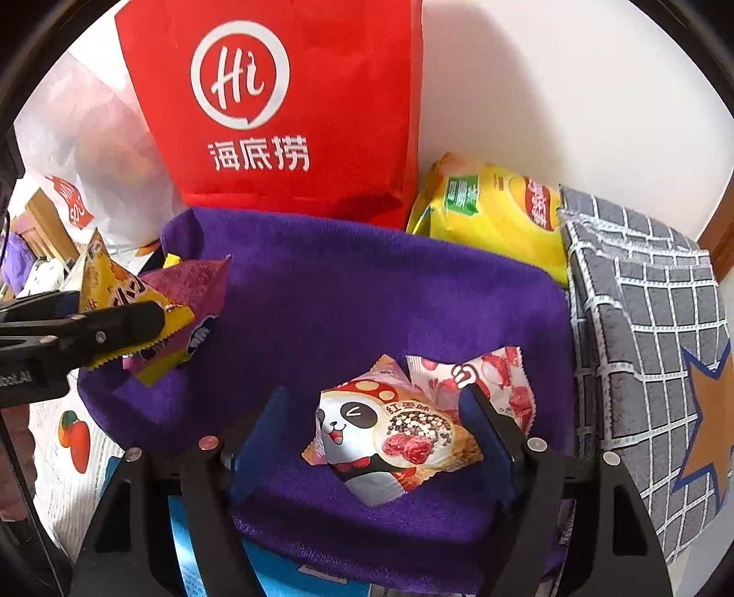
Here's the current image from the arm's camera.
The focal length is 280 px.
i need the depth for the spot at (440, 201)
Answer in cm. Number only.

19.8

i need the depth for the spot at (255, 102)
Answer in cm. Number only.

13.3

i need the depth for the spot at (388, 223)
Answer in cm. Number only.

20.3

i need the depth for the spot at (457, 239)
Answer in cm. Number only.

19.8

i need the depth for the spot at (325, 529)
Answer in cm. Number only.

12.3

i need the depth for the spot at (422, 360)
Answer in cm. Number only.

16.8

